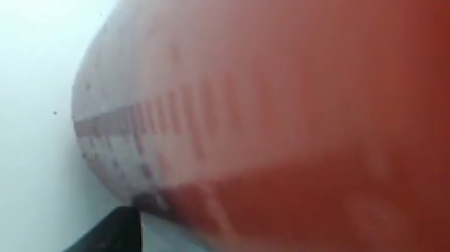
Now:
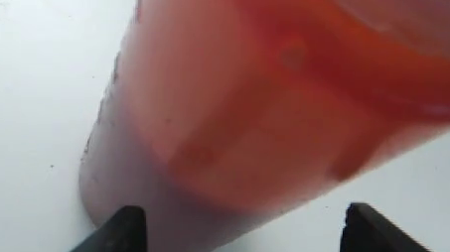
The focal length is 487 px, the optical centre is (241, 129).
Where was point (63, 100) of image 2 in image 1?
[61, 47]
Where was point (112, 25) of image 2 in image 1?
out of view
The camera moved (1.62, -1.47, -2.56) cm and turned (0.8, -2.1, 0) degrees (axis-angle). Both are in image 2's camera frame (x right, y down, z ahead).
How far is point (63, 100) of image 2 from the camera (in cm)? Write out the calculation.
In image 1: (61, 47)
Lens distortion: small
Corrected for the turn = (61, 47) rotated by (-0.8, 2.1, 0) degrees = (81, 55)
Parallax in y = 55 − 100 = -45 px
Pixels from centre = 55 − 129 = -74 px
Depth = (focal length × move down − pixels from centre × move ahead) / parallax = (487 × (-1.47) − (-74) × (-2.56)) / (-45) = (-715.89 − 189.44) / (-45) = -905.33 / (-45) = 20.1 cm
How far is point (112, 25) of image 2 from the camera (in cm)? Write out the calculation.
In image 1: out of view, so can't triangulate
Depth by eye ≈ 22.5 cm
